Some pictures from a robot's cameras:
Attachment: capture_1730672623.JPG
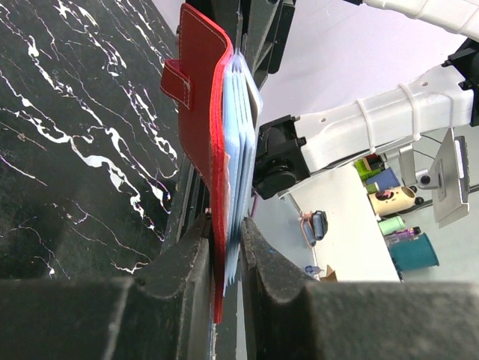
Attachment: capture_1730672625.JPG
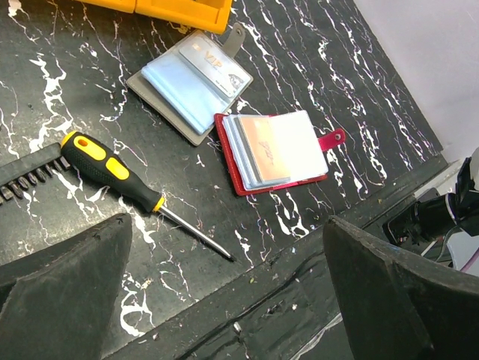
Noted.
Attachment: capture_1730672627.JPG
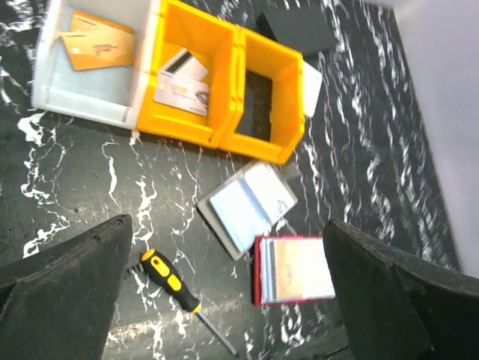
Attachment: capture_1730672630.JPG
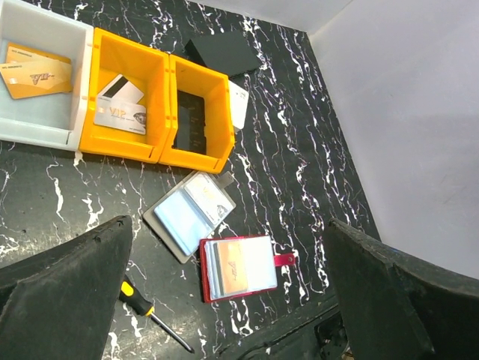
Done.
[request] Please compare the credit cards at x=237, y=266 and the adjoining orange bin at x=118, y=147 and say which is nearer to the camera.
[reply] the adjoining orange bin
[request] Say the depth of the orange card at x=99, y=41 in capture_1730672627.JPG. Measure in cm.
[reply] 44.7 centimetres
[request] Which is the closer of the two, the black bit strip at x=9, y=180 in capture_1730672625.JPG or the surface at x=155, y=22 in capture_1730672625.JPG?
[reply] the black bit strip at x=9, y=180 in capture_1730672625.JPG
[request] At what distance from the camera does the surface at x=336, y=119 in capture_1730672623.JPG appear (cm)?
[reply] 40.5 centimetres
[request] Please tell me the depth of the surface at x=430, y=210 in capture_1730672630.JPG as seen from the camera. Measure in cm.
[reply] 81.4 centimetres
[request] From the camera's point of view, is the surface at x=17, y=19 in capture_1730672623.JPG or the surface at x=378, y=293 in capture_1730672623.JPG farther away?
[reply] the surface at x=17, y=19 in capture_1730672623.JPG
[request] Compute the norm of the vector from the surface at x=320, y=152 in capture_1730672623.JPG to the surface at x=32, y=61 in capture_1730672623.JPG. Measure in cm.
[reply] 31.6 centimetres
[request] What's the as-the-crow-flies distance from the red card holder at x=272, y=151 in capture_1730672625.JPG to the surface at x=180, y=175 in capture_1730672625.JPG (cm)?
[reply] 12.8 centimetres
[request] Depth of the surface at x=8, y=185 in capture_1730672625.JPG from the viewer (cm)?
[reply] 25.4 centimetres
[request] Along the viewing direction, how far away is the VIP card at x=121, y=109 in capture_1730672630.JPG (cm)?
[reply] 53.8 centimetres
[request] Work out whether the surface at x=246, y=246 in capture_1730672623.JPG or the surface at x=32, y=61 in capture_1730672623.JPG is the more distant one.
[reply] the surface at x=32, y=61 in capture_1730672623.JPG
